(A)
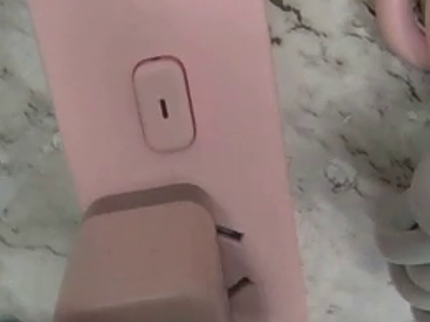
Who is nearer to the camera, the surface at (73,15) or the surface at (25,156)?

the surface at (73,15)

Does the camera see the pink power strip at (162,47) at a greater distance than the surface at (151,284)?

yep

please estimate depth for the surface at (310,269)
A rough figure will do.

186 mm

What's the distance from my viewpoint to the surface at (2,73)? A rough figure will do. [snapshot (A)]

167 mm

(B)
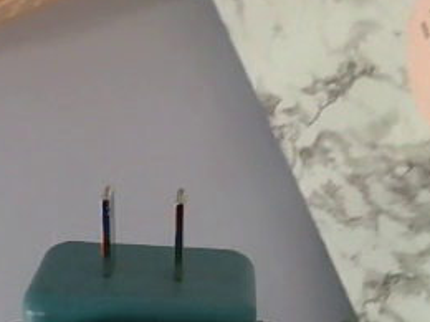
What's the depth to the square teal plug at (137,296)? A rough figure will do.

118 mm

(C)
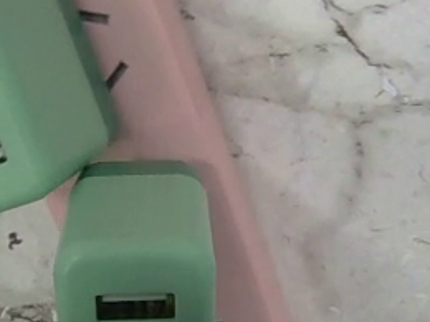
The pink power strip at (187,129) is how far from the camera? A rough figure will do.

165 mm

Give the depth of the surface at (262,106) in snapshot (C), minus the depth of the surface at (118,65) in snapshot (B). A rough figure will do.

-451 mm

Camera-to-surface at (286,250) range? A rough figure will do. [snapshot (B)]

680 mm

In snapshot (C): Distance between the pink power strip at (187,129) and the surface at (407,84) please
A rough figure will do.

58 mm

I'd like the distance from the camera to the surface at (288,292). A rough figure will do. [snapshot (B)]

679 mm

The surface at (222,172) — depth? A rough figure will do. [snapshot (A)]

146 mm

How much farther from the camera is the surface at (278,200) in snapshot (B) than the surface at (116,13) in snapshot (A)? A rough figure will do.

543 mm

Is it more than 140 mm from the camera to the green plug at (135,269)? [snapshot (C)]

nope

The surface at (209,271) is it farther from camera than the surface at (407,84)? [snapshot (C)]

nope

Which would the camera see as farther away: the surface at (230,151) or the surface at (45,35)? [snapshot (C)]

the surface at (230,151)

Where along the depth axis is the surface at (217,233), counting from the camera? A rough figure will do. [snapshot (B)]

660 mm

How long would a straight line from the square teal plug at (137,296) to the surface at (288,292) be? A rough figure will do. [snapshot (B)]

576 mm

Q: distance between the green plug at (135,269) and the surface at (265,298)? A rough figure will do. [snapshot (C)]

75 mm

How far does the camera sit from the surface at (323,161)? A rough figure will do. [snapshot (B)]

578 mm

